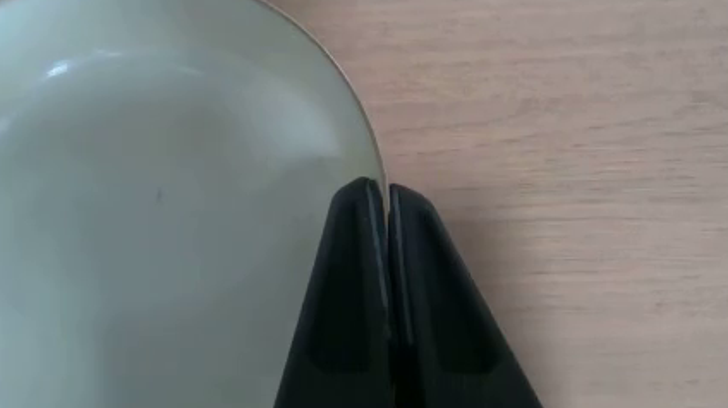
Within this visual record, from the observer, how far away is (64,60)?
6.50 inches

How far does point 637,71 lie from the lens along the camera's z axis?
169mm

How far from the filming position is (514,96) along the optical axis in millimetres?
168

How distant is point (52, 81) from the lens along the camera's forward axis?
166 millimetres

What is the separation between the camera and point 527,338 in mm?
142

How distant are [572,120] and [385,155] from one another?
2.15 inches

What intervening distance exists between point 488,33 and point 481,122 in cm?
3.2

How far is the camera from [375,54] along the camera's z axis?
17.5 centimetres

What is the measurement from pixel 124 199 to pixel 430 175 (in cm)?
8.9

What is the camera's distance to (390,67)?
0.173 metres

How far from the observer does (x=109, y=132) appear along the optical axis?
0.540ft

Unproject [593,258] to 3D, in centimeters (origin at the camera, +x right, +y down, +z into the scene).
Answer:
(6.0, 1.4, 14.9)

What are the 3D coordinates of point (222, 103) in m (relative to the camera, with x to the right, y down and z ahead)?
(-0.041, -0.029, 0.161)

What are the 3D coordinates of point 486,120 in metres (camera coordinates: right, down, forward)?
(0.035, -0.024, 0.165)

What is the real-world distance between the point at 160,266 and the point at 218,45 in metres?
0.066

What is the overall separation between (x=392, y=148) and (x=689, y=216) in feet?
0.267

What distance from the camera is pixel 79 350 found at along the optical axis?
15.5cm
